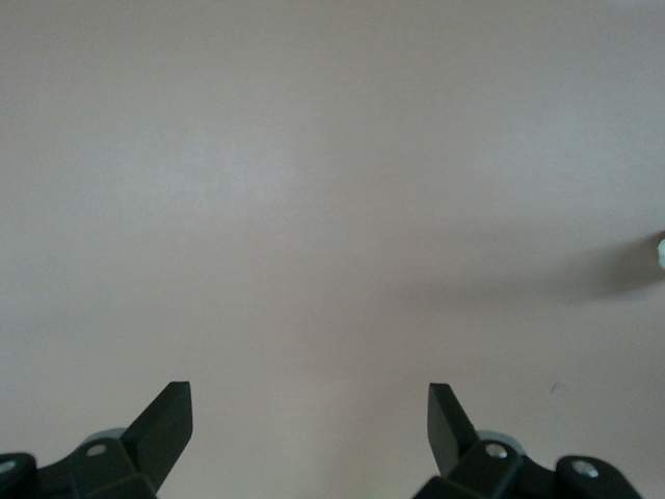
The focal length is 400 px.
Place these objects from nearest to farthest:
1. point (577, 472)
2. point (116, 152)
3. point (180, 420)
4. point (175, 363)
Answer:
point (577, 472) < point (180, 420) < point (116, 152) < point (175, 363)

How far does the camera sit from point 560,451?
2.140 feet

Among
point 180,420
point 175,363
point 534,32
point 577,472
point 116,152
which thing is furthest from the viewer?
point 175,363

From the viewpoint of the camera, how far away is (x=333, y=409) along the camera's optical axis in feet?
2.163

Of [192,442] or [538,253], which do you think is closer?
[538,253]

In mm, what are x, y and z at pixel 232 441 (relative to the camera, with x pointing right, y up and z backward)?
(-175, -316, -675)

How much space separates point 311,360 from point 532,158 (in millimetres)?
460

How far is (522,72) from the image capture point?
1.907 ft

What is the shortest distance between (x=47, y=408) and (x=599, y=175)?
96.6 cm

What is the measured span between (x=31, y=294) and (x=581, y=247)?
87.9cm

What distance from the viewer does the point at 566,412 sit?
2.110ft

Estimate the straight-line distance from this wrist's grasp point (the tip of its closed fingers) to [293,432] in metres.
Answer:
0.559

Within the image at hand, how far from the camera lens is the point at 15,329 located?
0.665 m

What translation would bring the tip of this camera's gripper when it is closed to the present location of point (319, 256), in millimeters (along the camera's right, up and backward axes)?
(-15, 59, -463)

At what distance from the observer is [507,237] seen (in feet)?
2.008

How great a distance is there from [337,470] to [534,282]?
0.445m

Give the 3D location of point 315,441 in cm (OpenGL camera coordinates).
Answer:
(-3.4, -31.2, -66.8)

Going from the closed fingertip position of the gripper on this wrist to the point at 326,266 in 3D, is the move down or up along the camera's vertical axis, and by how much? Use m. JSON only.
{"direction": "up", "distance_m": 0.043}

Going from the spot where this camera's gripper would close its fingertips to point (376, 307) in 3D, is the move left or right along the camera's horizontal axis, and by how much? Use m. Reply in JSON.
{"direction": "right", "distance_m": 0.075}

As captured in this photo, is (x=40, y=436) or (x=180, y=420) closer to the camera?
(x=180, y=420)

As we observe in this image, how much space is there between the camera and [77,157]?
0.623 meters

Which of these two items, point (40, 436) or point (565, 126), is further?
point (40, 436)

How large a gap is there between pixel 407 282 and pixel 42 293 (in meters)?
0.595

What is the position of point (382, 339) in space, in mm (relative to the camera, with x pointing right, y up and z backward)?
(75, -136, -641)

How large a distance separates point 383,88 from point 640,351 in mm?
569

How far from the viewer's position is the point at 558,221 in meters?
0.606

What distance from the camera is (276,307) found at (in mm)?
641
